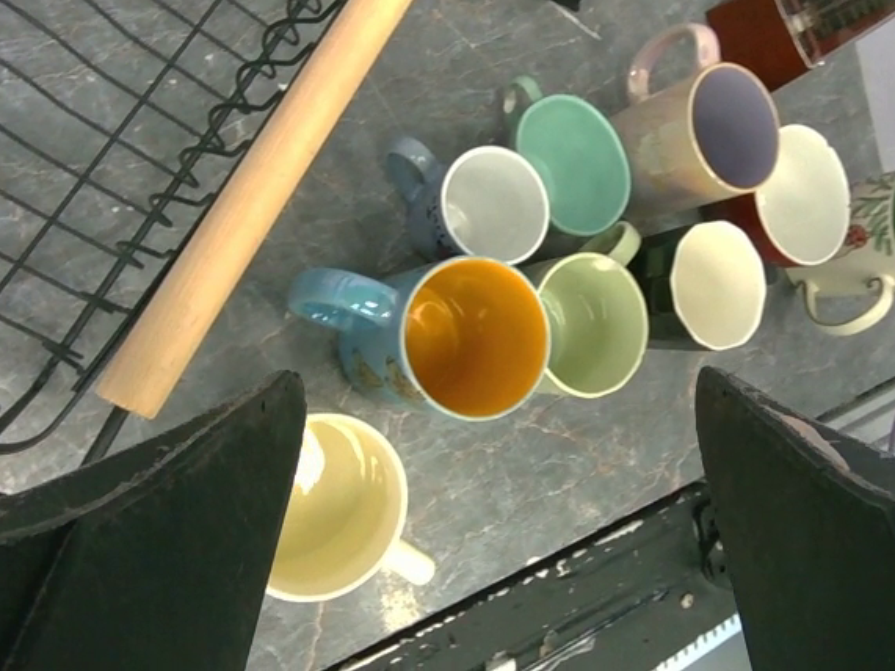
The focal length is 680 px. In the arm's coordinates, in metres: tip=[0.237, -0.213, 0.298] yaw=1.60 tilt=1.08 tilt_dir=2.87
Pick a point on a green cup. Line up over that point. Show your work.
Green cup: at (561, 134)
Where the gripper would land: (266, 383)
Gap right in the picture ≈ 0.187 m
Gap up in the picture ≈ 0.173 m
Picture right, in the arm's axes = (cos(yaw), sin(yaw)) = (cos(1.60), sin(1.60)) = (-0.029, 1.000)
Picture up, in the arm's axes = (-sin(yaw), cos(yaw)) = (-1.000, -0.029)
Move = gap right · picture right + gap up · picture up = 0.187 · (-0.029, 1.000) + 0.173 · (-1.000, -0.029) = (-0.178, 0.182) m
Goal = tip + move = (0.237, -0.213) + (-0.178, 0.182) = (0.059, -0.031) m
Length of the move = √((-0.178)² + 0.182²) = 0.255 m
Already lined up (within 0.02 m)? 0.255 ≥ 0.02, so no
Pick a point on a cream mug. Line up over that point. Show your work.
Cream mug: at (340, 544)
Where the gripper would land: (266, 383)
Gap right in the picture ≈ 0.033 m
Gap up in the picture ≈ -0.086 m
Picture right, in the arm's axes = (cos(yaw), sin(yaw)) = (cos(1.60), sin(1.60)) = (-0.029, 1.000)
Picture up, in the arm's axes = (-sin(yaw), cos(yaw)) = (-1.000, -0.029)
Move = gap right · picture right + gap up · picture up = 0.033 · (-0.029, 1.000) + (-0.086) · (-1.000, -0.029) = (0.085, 0.035) m
Goal = tip + move = (0.237, -0.213) + (0.085, 0.035) = (0.322, -0.178) m
Length of the move = √(0.085² + 0.035²) = 0.092 m
Already lined up (within 0.02 m)? 0.092 ≥ 0.02, so no
